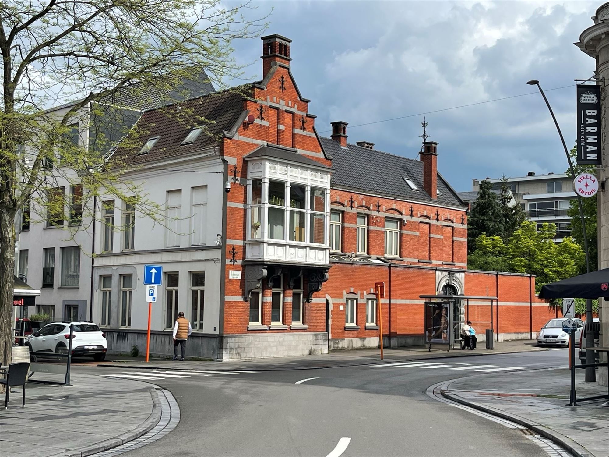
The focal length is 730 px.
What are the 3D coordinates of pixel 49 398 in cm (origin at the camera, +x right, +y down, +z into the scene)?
(-504, 336, 1452)

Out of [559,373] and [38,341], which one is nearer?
[559,373]

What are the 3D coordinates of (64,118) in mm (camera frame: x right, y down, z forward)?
(-4709, -2144, 14391)

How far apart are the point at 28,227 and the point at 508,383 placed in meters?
27.8

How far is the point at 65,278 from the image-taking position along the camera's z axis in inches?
1404

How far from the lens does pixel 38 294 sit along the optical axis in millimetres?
29922

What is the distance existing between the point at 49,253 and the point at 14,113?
2515 centimetres

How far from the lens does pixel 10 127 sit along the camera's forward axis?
44.5 ft

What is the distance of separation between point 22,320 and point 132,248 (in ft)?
17.8

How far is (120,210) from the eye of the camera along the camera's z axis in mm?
32688

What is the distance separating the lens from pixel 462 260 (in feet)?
145

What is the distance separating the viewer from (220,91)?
16797 mm

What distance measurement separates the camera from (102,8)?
14.3 meters

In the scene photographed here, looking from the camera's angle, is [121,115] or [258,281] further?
[258,281]

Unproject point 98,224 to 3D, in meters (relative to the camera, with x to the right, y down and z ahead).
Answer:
(-9.42, -0.20, 33.59)

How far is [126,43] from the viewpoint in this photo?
48.4ft

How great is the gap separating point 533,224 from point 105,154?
45.6m

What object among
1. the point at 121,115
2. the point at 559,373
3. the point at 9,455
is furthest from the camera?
the point at 559,373

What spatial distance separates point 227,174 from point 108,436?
18405 millimetres

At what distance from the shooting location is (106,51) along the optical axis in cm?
1499

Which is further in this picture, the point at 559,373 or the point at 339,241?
the point at 339,241

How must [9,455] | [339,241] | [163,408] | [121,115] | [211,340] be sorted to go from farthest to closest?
[339,241]
[211,340]
[121,115]
[163,408]
[9,455]

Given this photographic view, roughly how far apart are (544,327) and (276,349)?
17.8m
